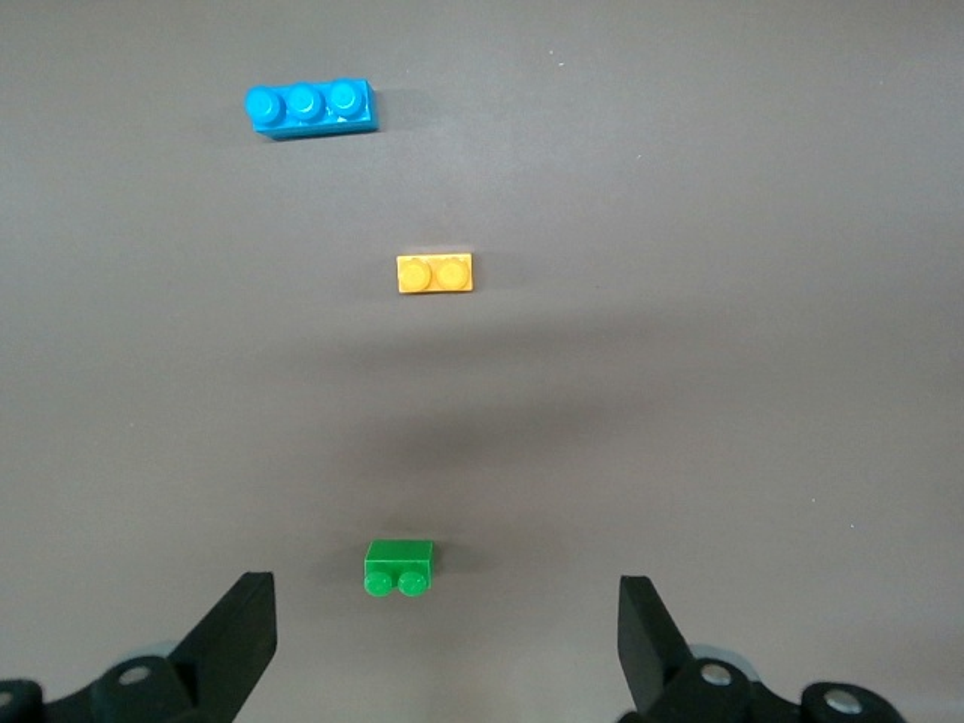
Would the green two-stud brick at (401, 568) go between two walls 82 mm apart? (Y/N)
Y
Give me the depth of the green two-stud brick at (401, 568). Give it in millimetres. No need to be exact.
Approximately 554 mm
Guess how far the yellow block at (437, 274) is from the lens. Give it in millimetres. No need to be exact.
Approximately 487 mm
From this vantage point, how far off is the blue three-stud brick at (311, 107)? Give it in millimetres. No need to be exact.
Approximately 447 mm
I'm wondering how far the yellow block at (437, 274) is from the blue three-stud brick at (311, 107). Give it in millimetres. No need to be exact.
Approximately 160 mm
